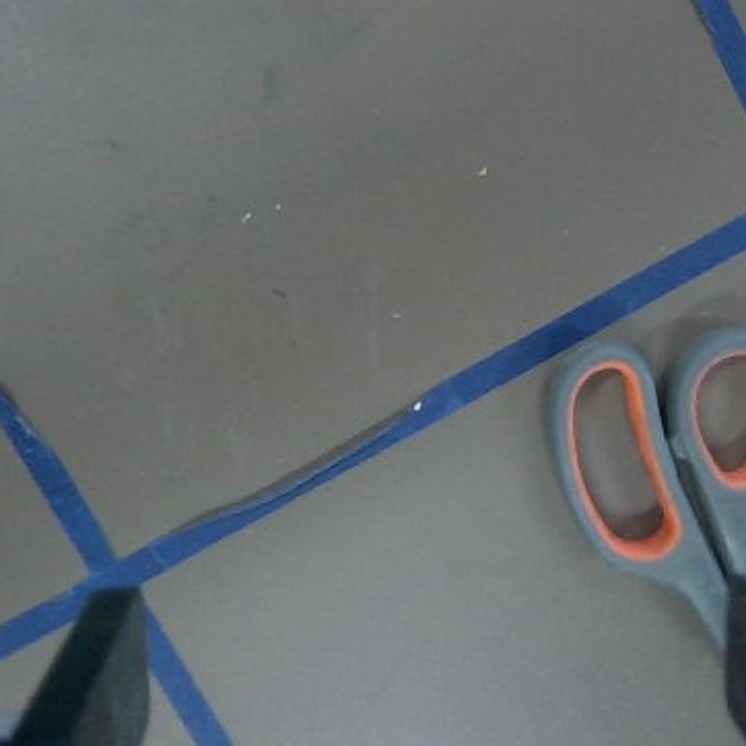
Question: How far in front of the tool tip does the handle @ (732, 497) sit along the tool axis, ignoring sideways offset? In centimeters, please. A rough figure will do.
Answer: 12 cm.

Question: Determine whether the scissors @ (709, 534) is positioned to the right of the gripper in the frame. Return a boolean.
Answer: True

Question: With 23 cm more along my pointing direction, would I still be short of the scissors @ (709, 534)? Return a boolean.
Answer: False

Question: Does reaching the handle @ (732, 497) mean moving the hand left or right?
Answer: Right.

